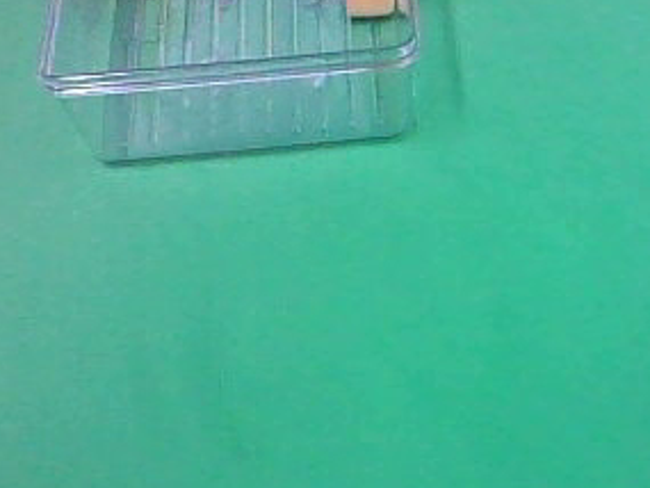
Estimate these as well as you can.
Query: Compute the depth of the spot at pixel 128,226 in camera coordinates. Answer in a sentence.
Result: The spot at pixel 128,226 sits about 42.7 cm away.
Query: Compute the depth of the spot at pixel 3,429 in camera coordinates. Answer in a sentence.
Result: The spot at pixel 3,429 sits about 38.3 cm away.
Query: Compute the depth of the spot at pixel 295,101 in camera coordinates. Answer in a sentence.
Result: The spot at pixel 295,101 sits about 41.8 cm away.
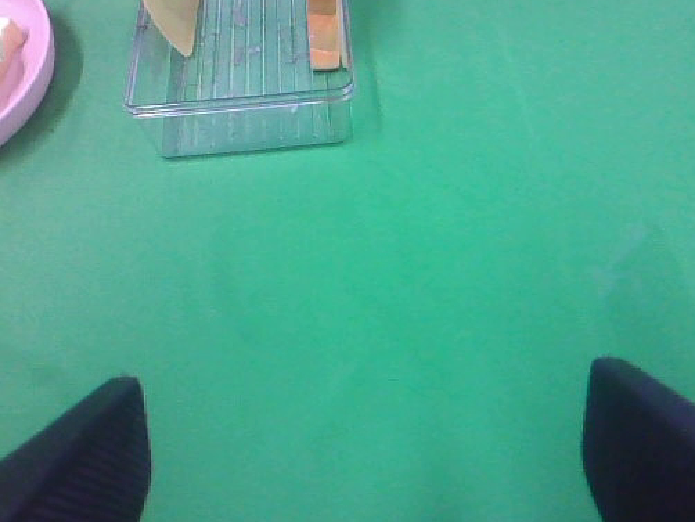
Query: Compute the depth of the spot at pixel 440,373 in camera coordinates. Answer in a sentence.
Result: The spot at pixel 440,373 sits about 35.0 cm away.
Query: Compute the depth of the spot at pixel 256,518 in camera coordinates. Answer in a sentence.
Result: The spot at pixel 256,518 sits about 32.0 cm away.
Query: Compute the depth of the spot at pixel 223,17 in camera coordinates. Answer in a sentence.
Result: The spot at pixel 223,17 sits about 50.7 cm away.
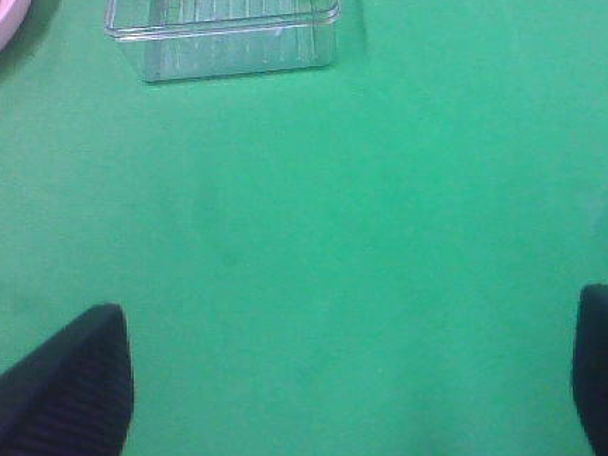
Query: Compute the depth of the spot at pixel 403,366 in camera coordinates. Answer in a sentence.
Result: The spot at pixel 403,366 sits about 33.7 cm away.
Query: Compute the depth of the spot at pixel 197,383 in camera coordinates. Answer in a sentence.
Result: The spot at pixel 197,383 sits about 34.3 cm away.
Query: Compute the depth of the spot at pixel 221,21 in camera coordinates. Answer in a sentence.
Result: The spot at pixel 221,21 sits about 38.8 cm away.
